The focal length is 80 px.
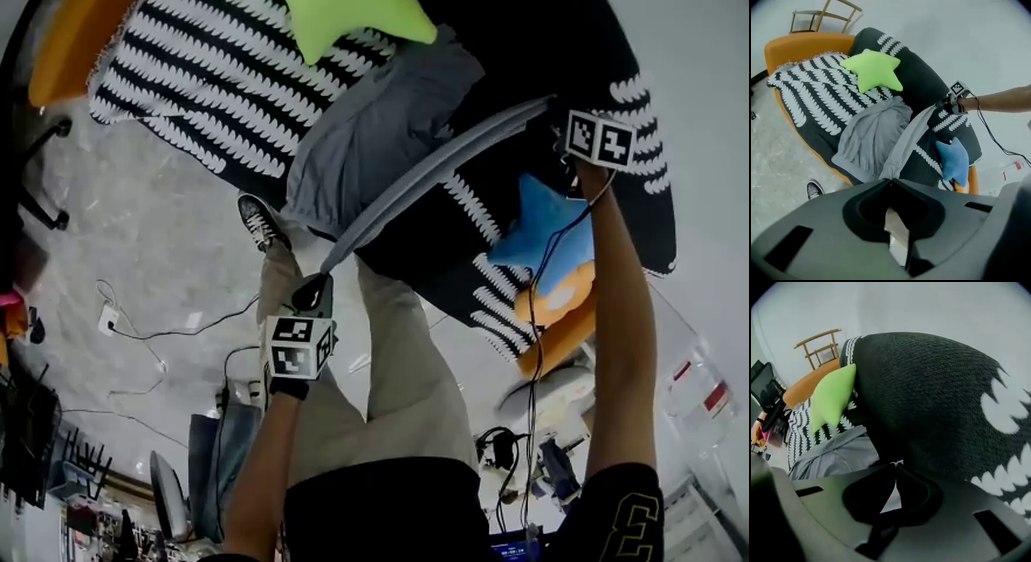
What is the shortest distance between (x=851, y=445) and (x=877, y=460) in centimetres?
10.1

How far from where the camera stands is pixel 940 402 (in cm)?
9.9

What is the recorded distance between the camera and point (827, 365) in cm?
46.9

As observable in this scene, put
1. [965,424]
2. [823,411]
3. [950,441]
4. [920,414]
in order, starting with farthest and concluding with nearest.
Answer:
[823,411] > [920,414] > [950,441] > [965,424]

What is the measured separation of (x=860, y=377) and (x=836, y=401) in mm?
127

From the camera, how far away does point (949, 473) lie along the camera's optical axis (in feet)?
0.364

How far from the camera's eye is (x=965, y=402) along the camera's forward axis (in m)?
0.073

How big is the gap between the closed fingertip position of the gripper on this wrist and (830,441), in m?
0.280

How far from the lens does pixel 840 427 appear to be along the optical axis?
30.2 cm

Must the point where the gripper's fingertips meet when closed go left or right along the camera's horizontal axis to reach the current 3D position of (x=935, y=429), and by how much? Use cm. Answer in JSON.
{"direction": "right", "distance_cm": 6.9}

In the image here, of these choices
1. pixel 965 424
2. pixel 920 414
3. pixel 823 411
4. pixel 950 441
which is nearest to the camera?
pixel 965 424

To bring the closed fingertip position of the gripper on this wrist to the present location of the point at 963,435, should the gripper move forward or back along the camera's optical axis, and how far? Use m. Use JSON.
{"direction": "back", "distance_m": 0.023}

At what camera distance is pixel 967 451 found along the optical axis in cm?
8.2

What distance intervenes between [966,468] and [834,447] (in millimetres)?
358

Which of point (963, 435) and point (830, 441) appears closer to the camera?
point (963, 435)

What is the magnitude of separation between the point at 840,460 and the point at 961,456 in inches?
12.36

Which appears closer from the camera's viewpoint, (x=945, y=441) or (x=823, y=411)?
(x=945, y=441)

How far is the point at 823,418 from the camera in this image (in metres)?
0.298

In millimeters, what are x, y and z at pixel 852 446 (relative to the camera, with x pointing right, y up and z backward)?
(-131, -83, -257)

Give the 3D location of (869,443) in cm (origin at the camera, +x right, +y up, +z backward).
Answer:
(-6.8, -6.8, -25.8)

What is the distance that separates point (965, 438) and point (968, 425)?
1.7cm

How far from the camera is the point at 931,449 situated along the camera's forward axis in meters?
0.134

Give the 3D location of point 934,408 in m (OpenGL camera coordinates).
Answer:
(0.063, 0.019, -0.109)

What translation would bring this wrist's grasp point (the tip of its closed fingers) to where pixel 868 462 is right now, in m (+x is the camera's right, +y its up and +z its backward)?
(-0.068, -0.070, -0.126)

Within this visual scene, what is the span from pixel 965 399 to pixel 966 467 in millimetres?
96

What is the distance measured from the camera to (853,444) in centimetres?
25.9
